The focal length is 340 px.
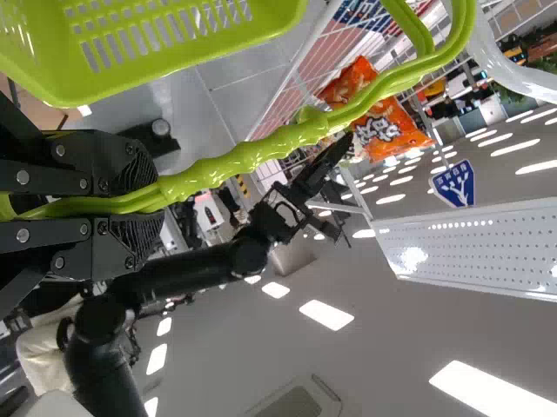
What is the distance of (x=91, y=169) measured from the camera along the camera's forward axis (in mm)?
147

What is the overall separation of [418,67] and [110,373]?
0.558m

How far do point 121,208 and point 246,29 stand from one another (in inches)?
9.51

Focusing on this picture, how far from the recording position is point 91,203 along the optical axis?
5.83 inches

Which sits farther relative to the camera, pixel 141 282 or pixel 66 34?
pixel 141 282

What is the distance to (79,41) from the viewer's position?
0.965 feet

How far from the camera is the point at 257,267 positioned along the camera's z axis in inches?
23.71

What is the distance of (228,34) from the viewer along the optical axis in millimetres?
320

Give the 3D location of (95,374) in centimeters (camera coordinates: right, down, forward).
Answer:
(-26.4, 24.6, 48.9)

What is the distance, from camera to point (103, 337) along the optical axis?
0.490 metres

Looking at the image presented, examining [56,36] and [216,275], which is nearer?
[56,36]

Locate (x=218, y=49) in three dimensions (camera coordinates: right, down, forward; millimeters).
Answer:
(-56, -145, 317)

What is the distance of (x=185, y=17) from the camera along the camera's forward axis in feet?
1.023

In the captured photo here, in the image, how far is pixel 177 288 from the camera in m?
0.577

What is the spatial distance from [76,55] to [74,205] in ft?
0.705

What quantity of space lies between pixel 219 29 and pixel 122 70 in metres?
0.097

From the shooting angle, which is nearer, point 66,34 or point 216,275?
point 66,34
